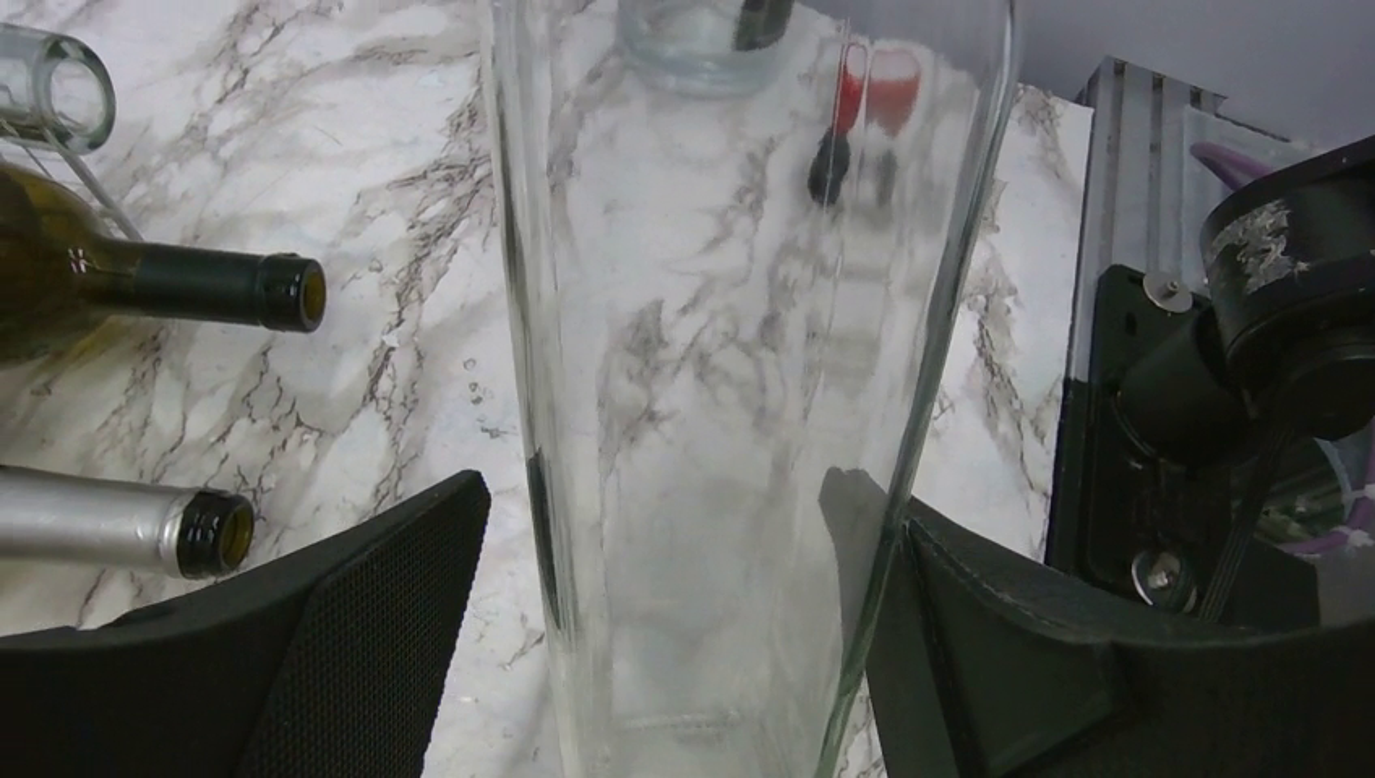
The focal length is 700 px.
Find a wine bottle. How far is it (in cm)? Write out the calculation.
Location: (174, 530)
Edge pixels: (119, 566), (128, 483)
Apparent size = sqrt((128 - 119)^2 + (566 - 483)^2) = 83 px
True size ≈ 2.5 cm
Distance = focal length * true size / apparent size = 700 * 2.5 / 83 = 21.1 cm
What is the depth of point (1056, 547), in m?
0.317
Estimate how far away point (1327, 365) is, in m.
0.239
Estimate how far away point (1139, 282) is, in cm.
40.7
